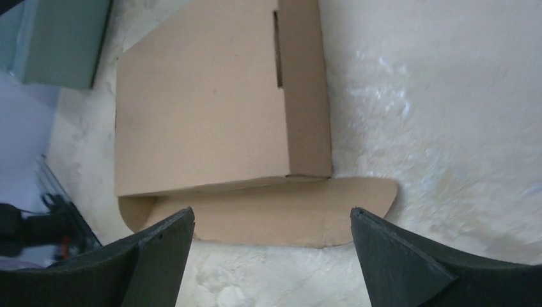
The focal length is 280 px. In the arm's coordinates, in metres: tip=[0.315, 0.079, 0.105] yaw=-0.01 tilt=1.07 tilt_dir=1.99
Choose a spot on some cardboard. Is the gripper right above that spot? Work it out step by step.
Cardboard: at (222, 112)
Where the gripper would land: (340, 200)
Gap right in the image ~ -0.076 m
Gap up in the image ~ 0.071 m
Image right, in the arm's axes = (cos(yaw), sin(yaw)) = (cos(-0.01), sin(-0.01)) = (1.000, -0.010)
Image up, in the arm's axes = (-sin(yaw), cos(yaw)) = (0.010, 1.000)
Move = gap right * image right + gap up * image up = -0.076 * (1.000, -0.010) + 0.071 * (0.010, 1.000) = (-0.075, 0.072) m
New position = tip + move = (0.315, 0.079) + (-0.075, 0.072) = (0.240, 0.151) m
Length of the move = sqrt((-0.075)**2 + 0.072**2) = 0.104 m
Lined up (within 0.02 m)? 0.104 >= 0.02, so no
